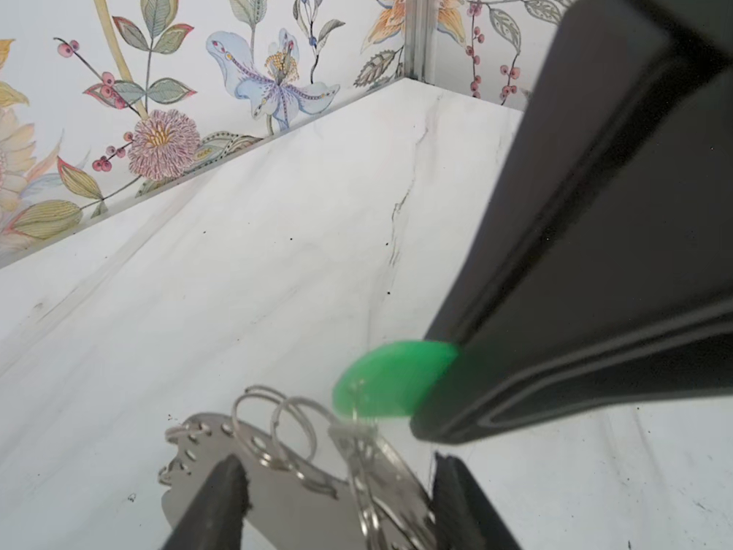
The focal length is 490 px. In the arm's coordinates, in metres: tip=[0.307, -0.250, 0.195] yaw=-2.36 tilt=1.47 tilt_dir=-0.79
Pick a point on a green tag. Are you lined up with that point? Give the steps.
Green tag: pixel (382, 386)
Going straight down, the gripper lands: below the image
Offset right in the image ≈ 0.010 m
Offset up in the image ≈ 0.007 m
Image right, in the arm's axes = (cos(yaw), sin(yaw)) = (cos(-2.36), sin(-2.36)) = (-0.710, -0.704)
Image up, in the arm's axes = (-sin(yaw), cos(yaw)) = (0.704, -0.710)
Move = offset right * image right + offset up * image up = 0.010 * (-0.710, -0.704) + 0.007 * (0.704, -0.710) = (-0.002, -0.012) m
Goal = tip + move = (0.307, -0.250) + (-0.002, -0.012) = (0.305, -0.262) m
Distance to move = sqrt((-0.002)^2 + (-0.012)^2) = 0.012 m
Lined up (within 0.02 m)? 0.012 < 0.02, so yes
